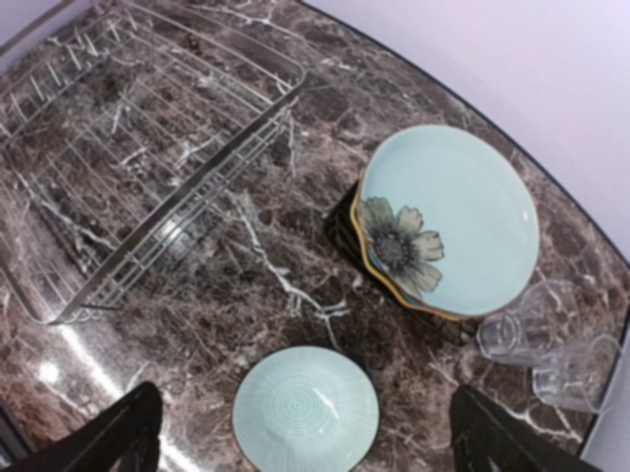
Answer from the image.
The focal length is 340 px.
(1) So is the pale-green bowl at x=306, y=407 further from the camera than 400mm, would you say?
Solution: nope
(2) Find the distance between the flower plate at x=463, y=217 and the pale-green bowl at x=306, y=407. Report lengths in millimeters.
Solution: 226mm
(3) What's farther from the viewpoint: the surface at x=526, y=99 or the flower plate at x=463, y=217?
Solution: the surface at x=526, y=99
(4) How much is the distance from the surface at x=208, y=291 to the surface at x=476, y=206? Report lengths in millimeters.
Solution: 279mm
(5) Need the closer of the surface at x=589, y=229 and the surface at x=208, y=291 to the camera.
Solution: the surface at x=208, y=291
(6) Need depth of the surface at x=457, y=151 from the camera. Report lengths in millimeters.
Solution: 322mm
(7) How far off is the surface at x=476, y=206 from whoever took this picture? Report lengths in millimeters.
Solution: 308mm
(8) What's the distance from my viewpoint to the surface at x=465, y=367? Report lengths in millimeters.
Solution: 311mm
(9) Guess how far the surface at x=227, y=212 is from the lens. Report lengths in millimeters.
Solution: 344mm
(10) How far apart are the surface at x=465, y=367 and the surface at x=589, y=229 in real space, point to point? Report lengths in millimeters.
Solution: 319mm
